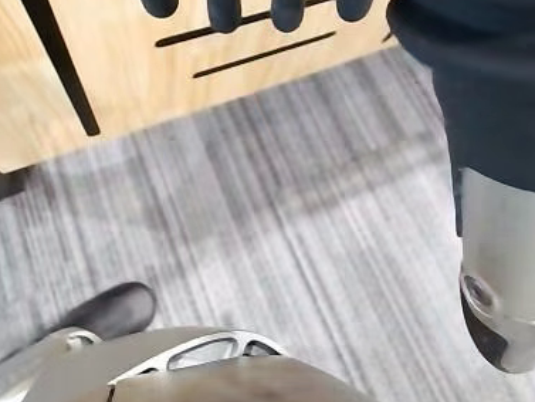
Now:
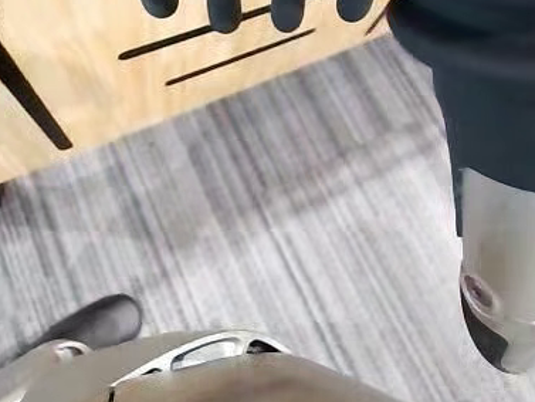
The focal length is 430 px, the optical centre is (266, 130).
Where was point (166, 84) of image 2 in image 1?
[194, 76]
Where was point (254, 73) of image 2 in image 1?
[274, 73]
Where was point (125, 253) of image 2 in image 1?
[142, 243]
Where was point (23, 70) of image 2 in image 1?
[70, 50]
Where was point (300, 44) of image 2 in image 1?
[317, 48]
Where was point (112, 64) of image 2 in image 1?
[149, 51]
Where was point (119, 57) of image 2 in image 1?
[156, 44]
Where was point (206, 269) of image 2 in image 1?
[220, 263]
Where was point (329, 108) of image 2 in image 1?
[344, 114]
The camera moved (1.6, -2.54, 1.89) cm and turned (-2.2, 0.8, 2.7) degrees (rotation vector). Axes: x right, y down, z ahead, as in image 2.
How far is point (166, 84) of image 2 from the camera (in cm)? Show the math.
Same point in image 1: (194, 76)
Lens distortion: small
With the camera's turn undone = (194, 76) rotated by (2.2, -0.8, -2.7) degrees = (185, 63)
Parallax in y = 63 - 84 = -21 px
Pixels from centre = 63 - 130 = -67 px
Depth = (focal length * move down - pixels from centre * move ahead) / parallax = (430 * (-2.54) - (-67) * 1.89) / (-21) = (-1092.2 - (-126.63)) / (-21) = -965.57 / (-21) = 46.0 cm
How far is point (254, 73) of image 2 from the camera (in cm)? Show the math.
Same point in image 1: (274, 73)
Lens distortion: small
With the camera's turn undone = (274, 73) rotated by (2.2, -0.8, -2.7) degrees = (265, 56)
Parallax in y = 56 - 73 = -17 px
Pixels from centre = 56 - 130 = -74 px
Depth = (focal length * move down - pixels from centre * move ahead) / parallax = (430 * (-2.54) - (-74) * 1.89) / (-17) = (-1092.2 - (-139.86)) / (-17) = -952.34 / (-17) = 56.0 cm
